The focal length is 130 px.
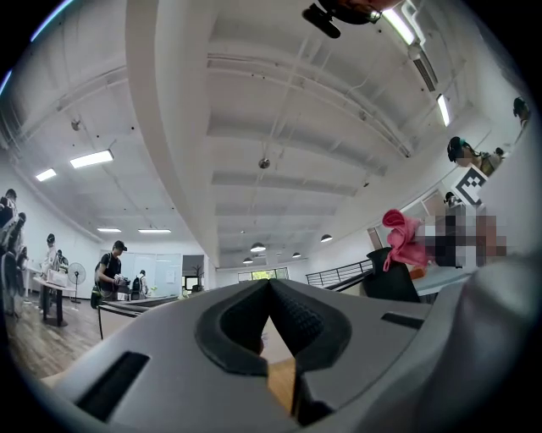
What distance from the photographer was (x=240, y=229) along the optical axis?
5092mm

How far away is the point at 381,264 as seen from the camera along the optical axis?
0.649 m

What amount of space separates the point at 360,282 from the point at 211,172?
3.192 m

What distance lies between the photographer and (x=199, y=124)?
1483 millimetres

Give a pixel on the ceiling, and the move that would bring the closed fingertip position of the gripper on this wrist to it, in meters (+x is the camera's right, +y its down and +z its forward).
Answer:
[279, 127], offset (0.228, -1.777, 2.016)

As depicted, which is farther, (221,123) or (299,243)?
(299,243)

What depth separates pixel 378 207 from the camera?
3917 mm

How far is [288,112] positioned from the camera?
1.870m

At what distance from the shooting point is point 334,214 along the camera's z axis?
563.3 centimetres

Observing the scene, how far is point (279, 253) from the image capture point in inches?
265.18

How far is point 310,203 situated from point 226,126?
369.5 centimetres

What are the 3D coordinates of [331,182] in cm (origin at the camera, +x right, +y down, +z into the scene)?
(210.6, -116.8, 386.4)

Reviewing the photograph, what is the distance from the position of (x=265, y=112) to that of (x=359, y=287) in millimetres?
2624

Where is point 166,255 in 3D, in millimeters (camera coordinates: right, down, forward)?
(-3715, 1411, 3882)

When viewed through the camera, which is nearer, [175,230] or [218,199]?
[218,199]

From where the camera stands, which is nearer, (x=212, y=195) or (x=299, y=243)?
(x=212, y=195)

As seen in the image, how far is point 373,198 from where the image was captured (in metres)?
4.058

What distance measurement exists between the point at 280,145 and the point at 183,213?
2189 mm
